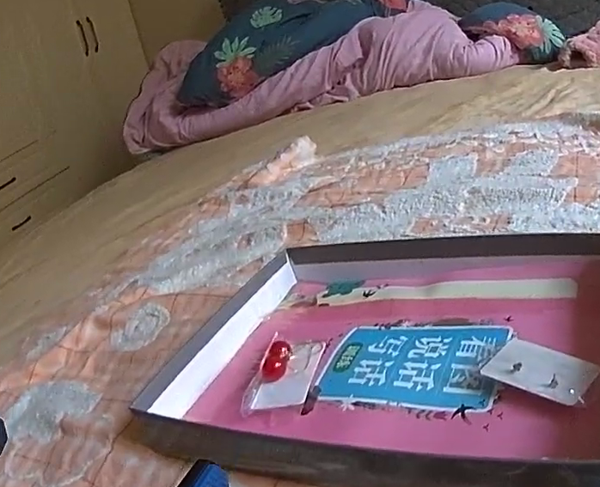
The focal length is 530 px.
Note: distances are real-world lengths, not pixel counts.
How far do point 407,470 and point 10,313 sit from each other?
787 mm

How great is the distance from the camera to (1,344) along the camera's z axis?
68.1cm

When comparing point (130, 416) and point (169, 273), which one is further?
point (169, 273)

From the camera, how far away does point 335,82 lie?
1616 mm

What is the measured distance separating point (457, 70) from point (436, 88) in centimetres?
12.8

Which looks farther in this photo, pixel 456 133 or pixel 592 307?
pixel 456 133

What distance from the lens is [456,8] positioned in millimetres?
1894

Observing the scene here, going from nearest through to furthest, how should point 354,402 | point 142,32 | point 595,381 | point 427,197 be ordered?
point 595,381 < point 354,402 < point 427,197 < point 142,32

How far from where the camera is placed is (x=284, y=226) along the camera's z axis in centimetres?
64.1

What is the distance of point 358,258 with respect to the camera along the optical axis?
0.467 metres

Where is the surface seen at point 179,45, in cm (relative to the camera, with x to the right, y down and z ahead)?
(-48.7, -75.5, 189.7)

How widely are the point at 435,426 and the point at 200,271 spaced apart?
1.281 feet

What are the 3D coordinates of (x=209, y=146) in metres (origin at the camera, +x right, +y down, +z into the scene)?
(-0.290, -0.306, 1.633)

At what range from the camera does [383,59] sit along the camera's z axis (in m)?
1.528

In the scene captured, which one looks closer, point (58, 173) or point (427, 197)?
point (427, 197)

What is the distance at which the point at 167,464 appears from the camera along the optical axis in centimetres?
32.9

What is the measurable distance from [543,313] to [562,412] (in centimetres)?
10.3

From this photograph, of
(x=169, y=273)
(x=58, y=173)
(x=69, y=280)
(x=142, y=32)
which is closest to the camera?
(x=169, y=273)

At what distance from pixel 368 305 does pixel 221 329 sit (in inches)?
4.78

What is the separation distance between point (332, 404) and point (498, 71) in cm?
136.9

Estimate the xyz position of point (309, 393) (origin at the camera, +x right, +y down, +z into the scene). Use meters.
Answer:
(0.005, 0.099, 0.344)

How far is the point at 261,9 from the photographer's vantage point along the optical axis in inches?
66.58

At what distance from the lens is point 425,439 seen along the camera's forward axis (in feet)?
0.896
